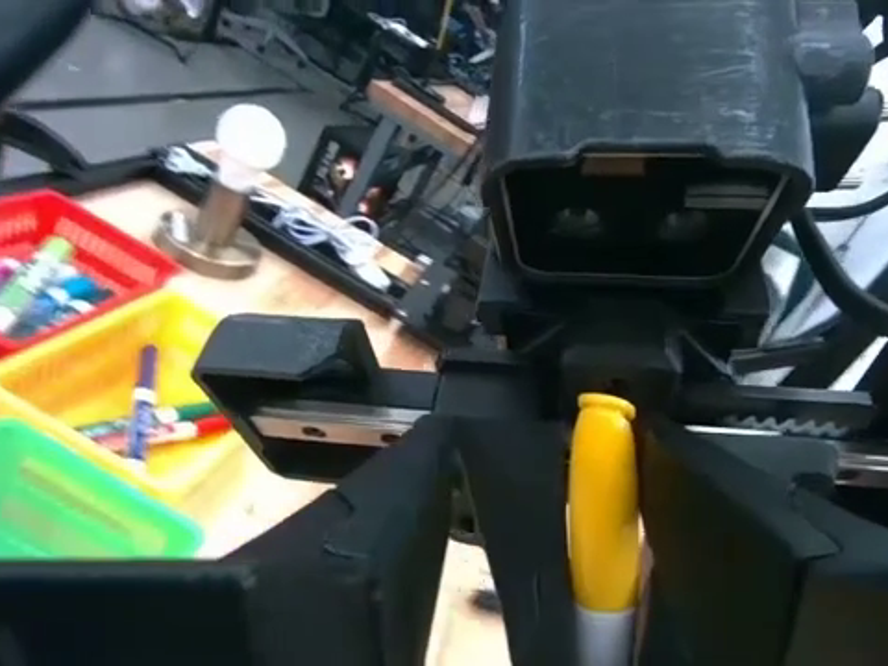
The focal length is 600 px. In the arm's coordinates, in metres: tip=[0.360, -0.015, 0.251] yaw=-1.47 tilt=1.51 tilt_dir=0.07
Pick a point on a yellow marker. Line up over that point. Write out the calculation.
Yellow marker: pixel (604, 509)
Where the gripper would land: (549, 443)
Offset right in the image: about 0.009 m
Offset up in the image: about -0.014 m
Image right, in the arm's axes = (cos(yaw), sin(yaw)) = (cos(-1.47), sin(-1.47)) = (0.101, -0.995)
Image up, in the arm's axes = (-sin(yaw), cos(yaw)) = (0.995, 0.101)
Move = offset right * image right + offset up * image up = 0.009 * (0.101, -0.995) + (-0.014) * (0.995, 0.101) = (-0.013, -0.010) m
Goal = tip + move = (0.360, -0.015) + (-0.013, -0.010) = (0.347, -0.025) m
Distance to move = sqrt((-0.013)^2 + (-0.010)^2) = 0.016 m
Lined up already (within 0.02 m)? 0.016 < 0.02, so yes
